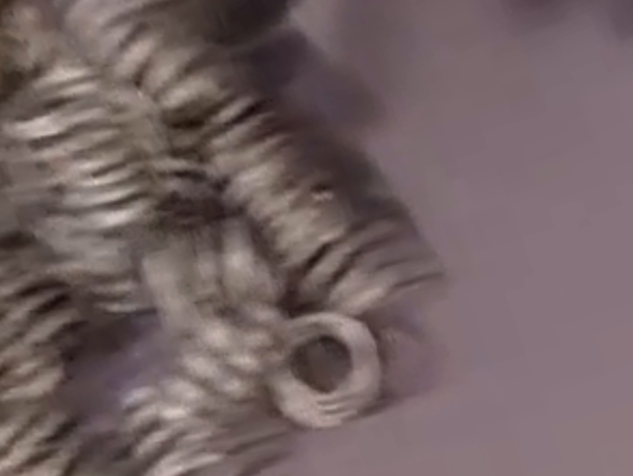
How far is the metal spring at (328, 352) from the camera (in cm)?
32.4
